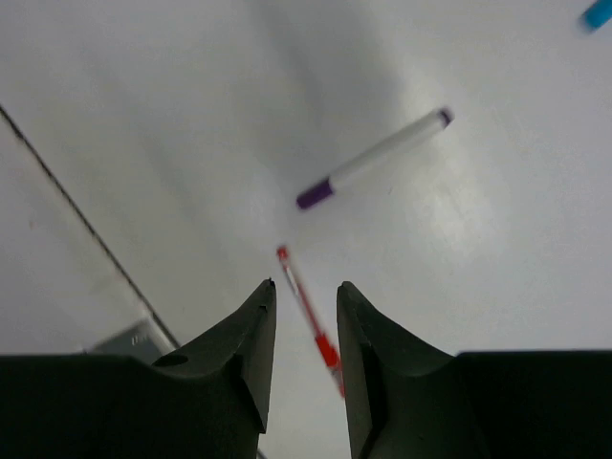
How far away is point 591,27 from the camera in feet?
0.730

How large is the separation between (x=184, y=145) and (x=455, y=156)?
7.84 inches

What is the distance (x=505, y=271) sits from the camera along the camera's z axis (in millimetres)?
280

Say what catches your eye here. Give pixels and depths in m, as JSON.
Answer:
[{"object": "red pen", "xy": [327, 350], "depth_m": 0.326}]

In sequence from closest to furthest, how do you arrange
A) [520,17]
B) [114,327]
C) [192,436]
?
[192,436] → [520,17] → [114,327]

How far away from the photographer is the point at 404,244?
28.5cm

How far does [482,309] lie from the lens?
29.3 centimetres

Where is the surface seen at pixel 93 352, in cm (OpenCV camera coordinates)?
(-21.3, 11.5, 36.1)

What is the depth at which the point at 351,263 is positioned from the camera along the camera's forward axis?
297mm

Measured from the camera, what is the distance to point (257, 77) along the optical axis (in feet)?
0.858

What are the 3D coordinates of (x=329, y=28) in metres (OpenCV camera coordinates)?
(0.011, -0.135, 0.244)

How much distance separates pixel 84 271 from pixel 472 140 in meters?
0.339

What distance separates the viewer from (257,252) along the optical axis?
1.006 ft

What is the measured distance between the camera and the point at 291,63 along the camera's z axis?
255 millimetres

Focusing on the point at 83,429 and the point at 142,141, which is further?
the point at 142,141

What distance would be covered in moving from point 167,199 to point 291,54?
14.7cm

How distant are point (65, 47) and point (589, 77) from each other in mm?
360

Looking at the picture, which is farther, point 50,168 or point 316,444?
point 316,444
